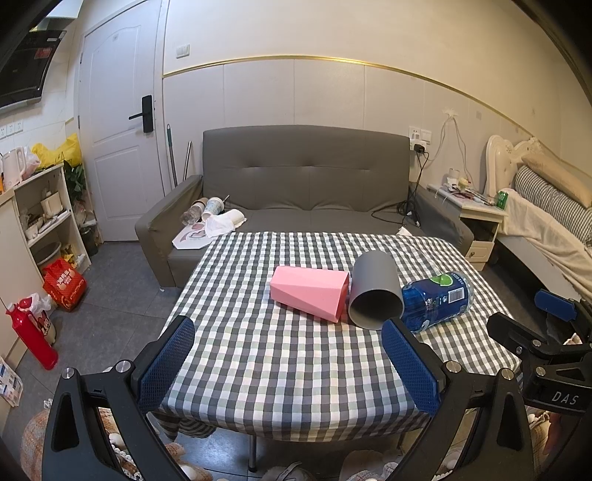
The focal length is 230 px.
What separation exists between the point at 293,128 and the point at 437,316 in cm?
111.9

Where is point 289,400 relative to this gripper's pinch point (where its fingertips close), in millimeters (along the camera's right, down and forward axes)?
(2, 115, 67)

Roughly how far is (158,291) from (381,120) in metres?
1.575

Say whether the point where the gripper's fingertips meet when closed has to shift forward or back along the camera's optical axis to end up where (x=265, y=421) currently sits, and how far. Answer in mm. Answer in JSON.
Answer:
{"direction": "forward", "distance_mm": 47}

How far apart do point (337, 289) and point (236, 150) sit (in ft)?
3.565

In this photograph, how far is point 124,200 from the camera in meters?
1.351

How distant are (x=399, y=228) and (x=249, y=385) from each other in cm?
102.0

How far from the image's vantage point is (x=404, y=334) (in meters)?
0.090

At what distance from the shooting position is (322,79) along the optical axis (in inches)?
38.27

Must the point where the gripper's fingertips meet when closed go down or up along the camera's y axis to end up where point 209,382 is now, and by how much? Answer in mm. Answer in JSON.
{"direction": "down", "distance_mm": 107}

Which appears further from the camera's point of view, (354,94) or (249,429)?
(354,94)

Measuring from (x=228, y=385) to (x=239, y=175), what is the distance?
3.655 ft

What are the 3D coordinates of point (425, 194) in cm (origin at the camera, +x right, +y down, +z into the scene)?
(74.3, -32.1, 103.8)

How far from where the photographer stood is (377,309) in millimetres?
301

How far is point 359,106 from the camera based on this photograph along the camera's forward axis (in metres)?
1.043

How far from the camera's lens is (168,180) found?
4.210 feet

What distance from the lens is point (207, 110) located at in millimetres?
1068

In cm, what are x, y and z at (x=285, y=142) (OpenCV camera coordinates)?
(-1.3, -57.7, 108.9)

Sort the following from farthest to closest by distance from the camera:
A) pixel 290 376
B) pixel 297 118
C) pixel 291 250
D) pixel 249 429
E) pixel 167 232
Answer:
pixel 297 118 > pixel 167 232 > pixel 291 250 > pixel 290 376 > pixel 249 429

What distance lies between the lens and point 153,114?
1.048 metres

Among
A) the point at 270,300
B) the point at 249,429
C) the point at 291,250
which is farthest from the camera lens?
the point at 291,250

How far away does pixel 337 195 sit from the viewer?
3.843 feet

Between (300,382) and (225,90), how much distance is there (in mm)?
1373

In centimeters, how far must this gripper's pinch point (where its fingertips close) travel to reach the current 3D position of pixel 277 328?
16.5

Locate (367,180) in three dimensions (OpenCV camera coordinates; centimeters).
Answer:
(42.8, -39.5, 113.6)

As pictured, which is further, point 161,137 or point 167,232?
point 161,137
